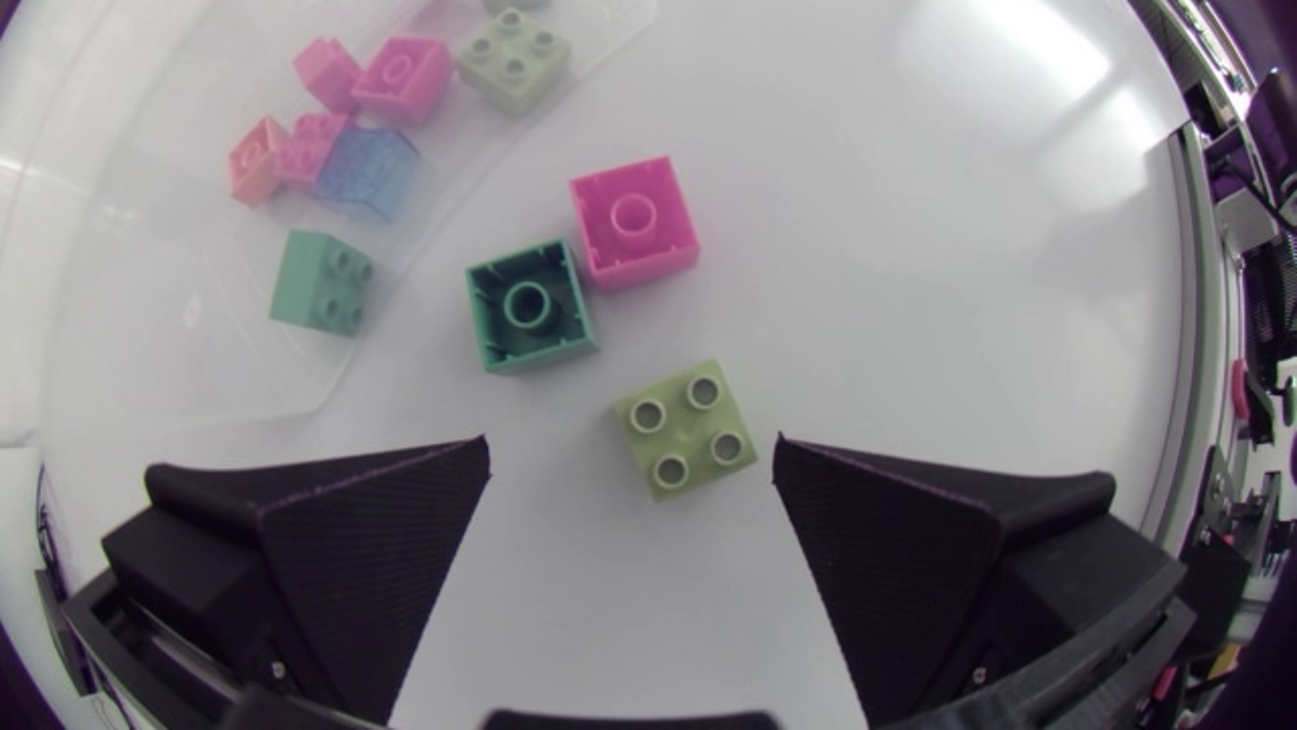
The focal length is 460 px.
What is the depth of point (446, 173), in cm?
16.0
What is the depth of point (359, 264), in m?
0.145
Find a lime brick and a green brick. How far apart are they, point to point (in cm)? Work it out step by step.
Lime brick: at (690, 424), depth ≈ 12.1 cm
Green brick: at (531, 307), depth ≈ 13.4 cm
Offset in the image plane ≈ 5.6 cm
Depth offset = 13.4 - 12.1 = 1.3 cm
Total distance = √(offset in the image plane² + depth offset²) = √(5.6² + 1.3²) = 5.7 cm
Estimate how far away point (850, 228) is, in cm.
14.5
